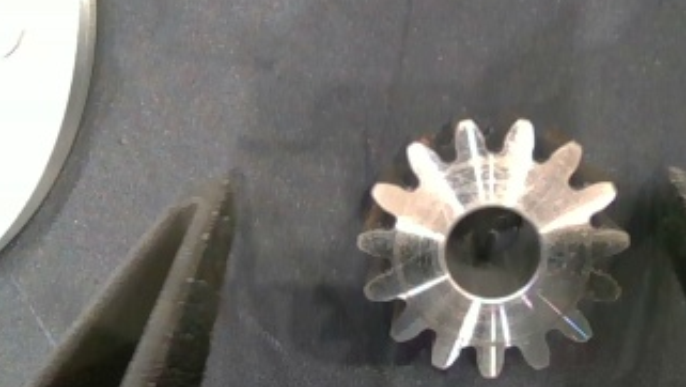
### What's the camera-distance offset of point <278, 184> beyond point <575, 234>? Tell me briefly.
About 2.8 centimeters.

### Tell me the distance from the viewpoint to point <496, 131>. Tell me briefly.
Approximately 12.6 centimeters.

### How far does the camera sit from point <618, 208>? Tell me briefly.
About 12.5 centimeters from the camera.

### How far does the camera sit from point <22, 103>? Tell me briefly.
It's roughly 13.1 centimeters from the lens.

### please estimate depth for point <234, 82>
Tell me briefly.
Looks like 13.1 centimeters.

### What is the depth value of point <629, 159>? Tell me briefly.
About 12.4 centimeters.

